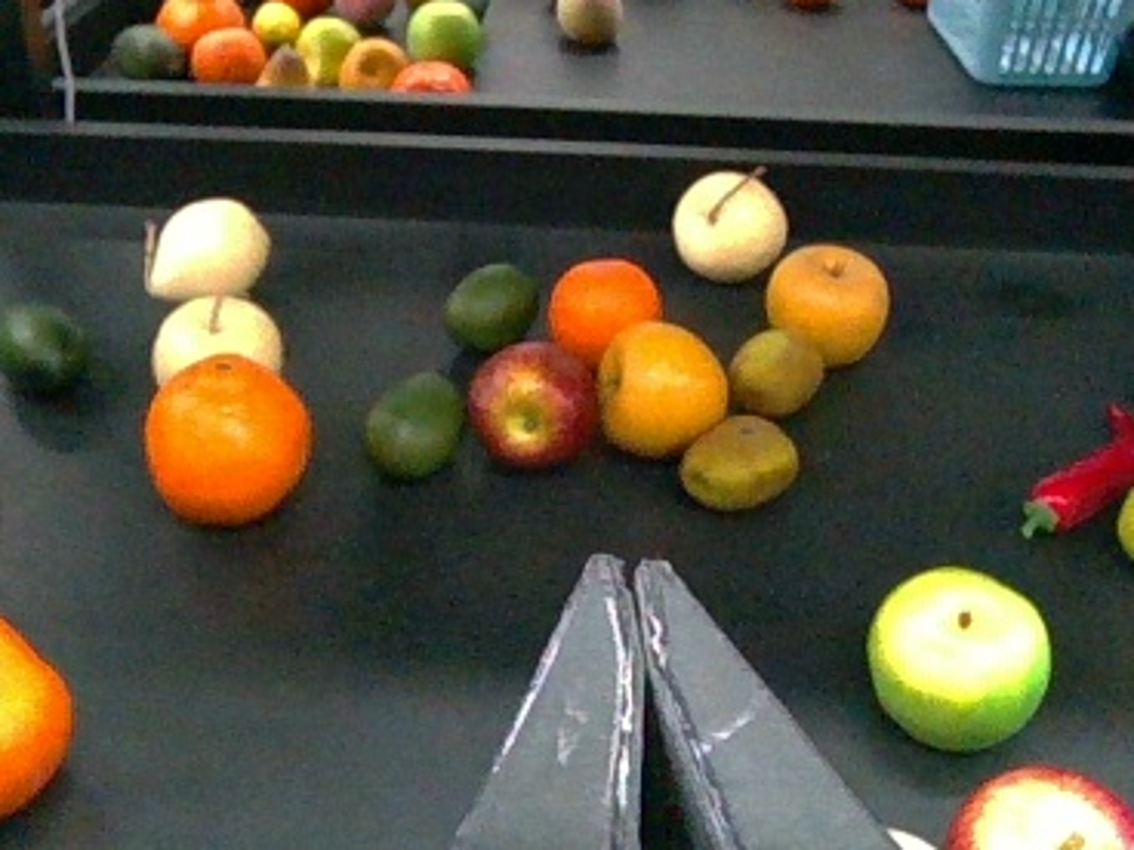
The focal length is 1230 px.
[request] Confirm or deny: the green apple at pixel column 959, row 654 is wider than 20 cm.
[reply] No.
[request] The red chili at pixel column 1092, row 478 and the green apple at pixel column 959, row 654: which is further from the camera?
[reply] red chili
